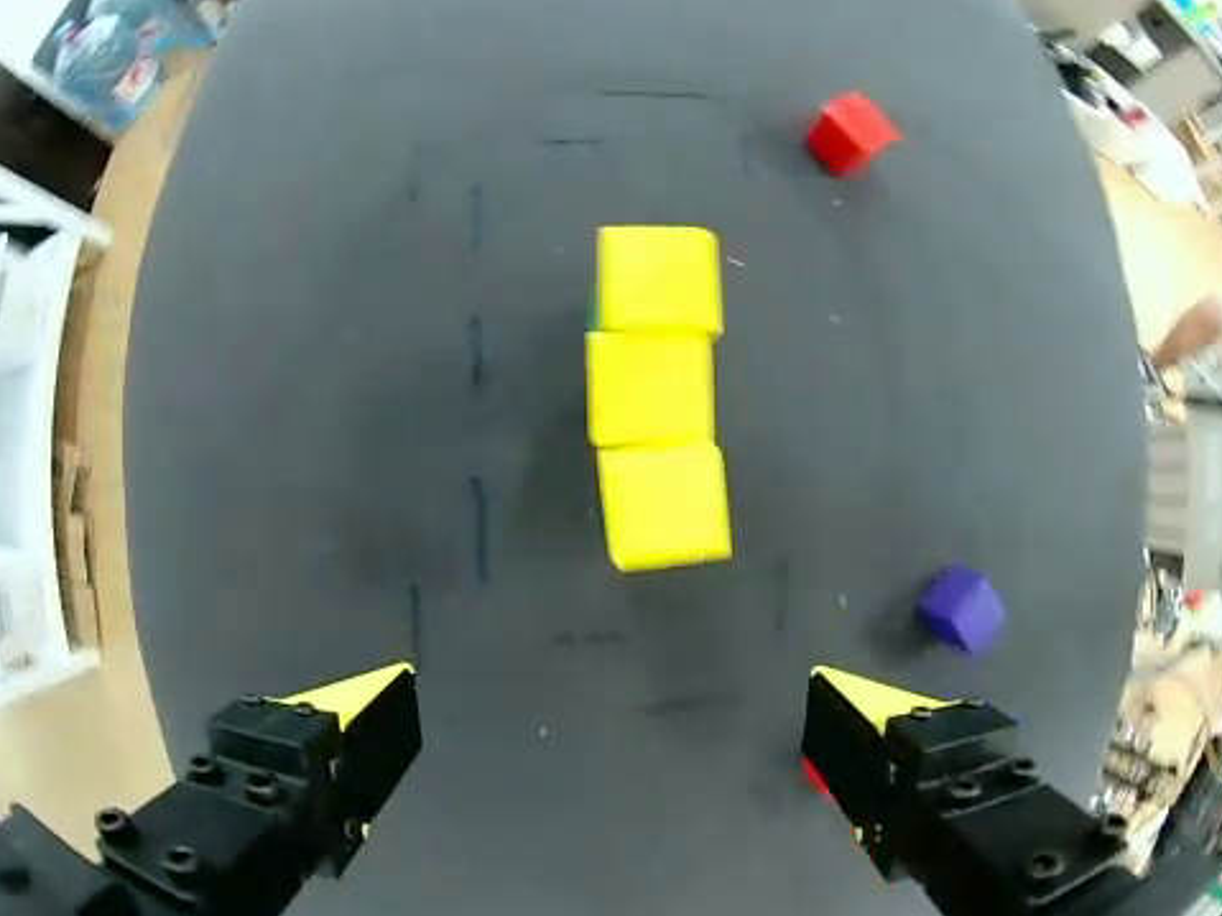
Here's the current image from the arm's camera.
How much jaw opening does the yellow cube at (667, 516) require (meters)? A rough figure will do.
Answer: 0.03
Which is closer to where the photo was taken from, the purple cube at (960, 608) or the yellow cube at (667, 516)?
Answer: yellow cube
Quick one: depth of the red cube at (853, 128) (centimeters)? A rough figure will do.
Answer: 20
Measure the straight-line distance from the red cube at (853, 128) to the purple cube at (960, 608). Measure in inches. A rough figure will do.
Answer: 9
